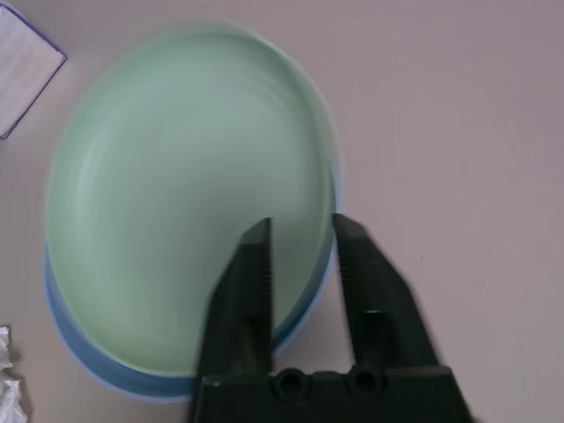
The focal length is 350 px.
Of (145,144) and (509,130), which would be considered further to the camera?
(145,144)

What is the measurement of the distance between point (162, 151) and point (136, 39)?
0.416 ft

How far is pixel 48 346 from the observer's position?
23.0cm

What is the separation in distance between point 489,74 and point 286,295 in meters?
0.166

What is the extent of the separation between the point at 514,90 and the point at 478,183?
56 mm

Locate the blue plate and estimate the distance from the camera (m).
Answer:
[84, 352], 0.194 m

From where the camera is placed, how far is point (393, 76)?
20.7 cm

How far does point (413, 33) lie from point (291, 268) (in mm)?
160

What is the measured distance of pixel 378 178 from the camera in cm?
19.6

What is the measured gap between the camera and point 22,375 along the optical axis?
22.8cm

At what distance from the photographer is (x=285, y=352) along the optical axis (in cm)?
18.8

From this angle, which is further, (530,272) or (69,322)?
(69,322)

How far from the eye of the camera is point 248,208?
210 millimetres

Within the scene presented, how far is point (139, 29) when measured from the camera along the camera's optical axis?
0.292 meters

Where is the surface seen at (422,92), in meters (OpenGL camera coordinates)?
(0.084, 0.069, -0.200)

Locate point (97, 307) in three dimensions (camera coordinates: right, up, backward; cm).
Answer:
(-11.0, -5.9, -21.0)

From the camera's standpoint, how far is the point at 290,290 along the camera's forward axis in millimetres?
184
